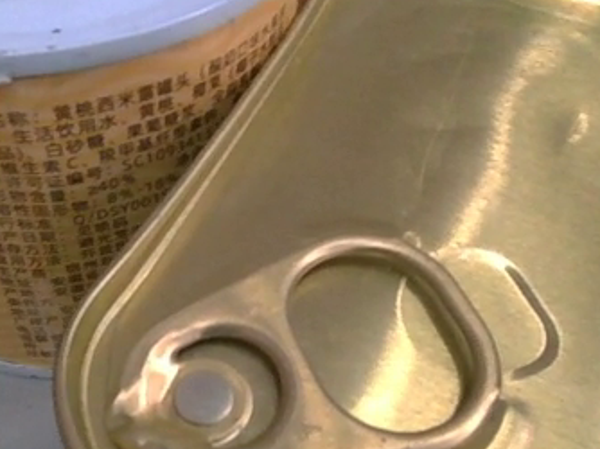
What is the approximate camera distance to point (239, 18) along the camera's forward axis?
0.261 feet

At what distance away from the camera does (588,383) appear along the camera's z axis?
0.066 meters

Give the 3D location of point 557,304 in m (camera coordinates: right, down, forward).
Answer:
(0.025, 0.008, 0.071)

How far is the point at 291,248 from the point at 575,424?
31 millimetres

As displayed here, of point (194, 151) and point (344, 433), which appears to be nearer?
point (344, 433)

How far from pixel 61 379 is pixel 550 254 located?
50 millimetres

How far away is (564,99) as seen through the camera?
0.091 metres

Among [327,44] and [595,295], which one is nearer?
[595,295]

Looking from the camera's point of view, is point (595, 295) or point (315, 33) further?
point (315, 33)

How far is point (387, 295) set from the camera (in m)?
0.069

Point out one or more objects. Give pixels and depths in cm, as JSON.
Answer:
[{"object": "gold tin", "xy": [415, 343], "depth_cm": 6.6}, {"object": "orange can", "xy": [2, 92], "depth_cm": 6.9}]

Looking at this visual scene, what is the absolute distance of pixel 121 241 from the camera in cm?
9.1

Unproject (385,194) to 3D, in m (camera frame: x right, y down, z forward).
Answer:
(0.009, -0.003, 0.077)

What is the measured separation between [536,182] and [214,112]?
3.8 cm

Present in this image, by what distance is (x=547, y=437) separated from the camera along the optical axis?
0.062 metres

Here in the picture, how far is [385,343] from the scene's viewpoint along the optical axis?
0.214ft

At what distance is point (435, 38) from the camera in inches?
3.79
